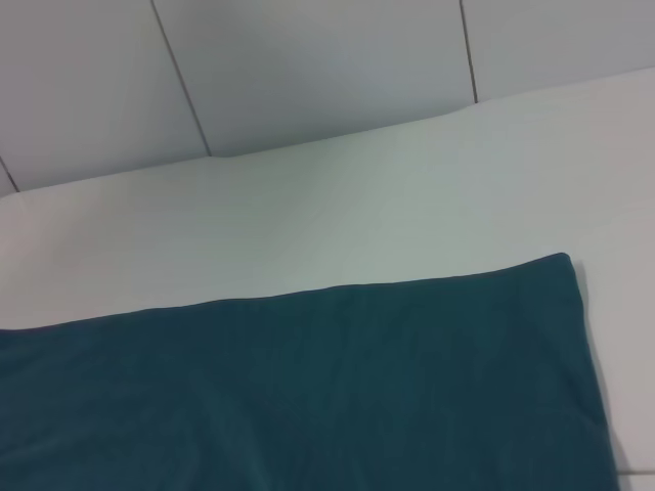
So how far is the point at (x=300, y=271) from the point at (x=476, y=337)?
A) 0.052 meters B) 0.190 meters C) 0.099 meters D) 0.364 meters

B) 0.190 meters

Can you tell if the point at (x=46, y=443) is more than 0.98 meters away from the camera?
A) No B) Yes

A) No

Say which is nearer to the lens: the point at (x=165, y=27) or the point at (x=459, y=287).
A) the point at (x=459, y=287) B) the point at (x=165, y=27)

A) the point at (x=459, y=287)

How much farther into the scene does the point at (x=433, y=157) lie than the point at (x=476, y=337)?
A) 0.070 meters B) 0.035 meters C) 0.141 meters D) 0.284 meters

D) 0.284 meters

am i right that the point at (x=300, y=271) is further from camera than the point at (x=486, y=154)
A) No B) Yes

A) No

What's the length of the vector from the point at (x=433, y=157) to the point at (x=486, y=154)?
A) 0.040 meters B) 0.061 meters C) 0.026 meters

B) 0.061 meters

